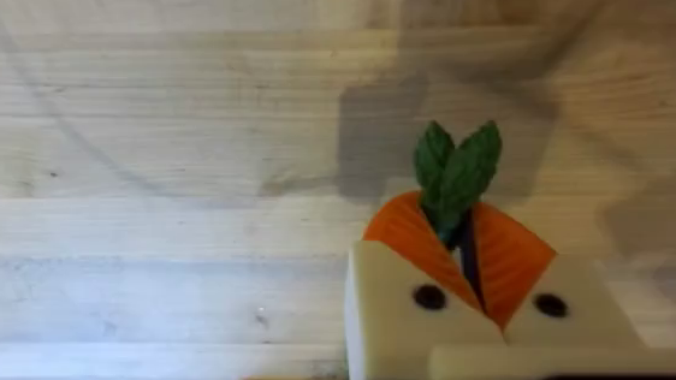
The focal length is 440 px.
Figure out whether pixel column 244, row 17 or pixel column 265, row 153 is nearer the camera. pixel column 244, row 17
Figure out whether pixel column 25, row 183 or pixel column 339, row 81 is nearer the camera. pixel column 339, row 81
From the camera, how far is pixel column 377, row 99 in inches? 8.6
If I'm looking through this camera, how far away is pixel column 396, row 94 in inches? 8.6
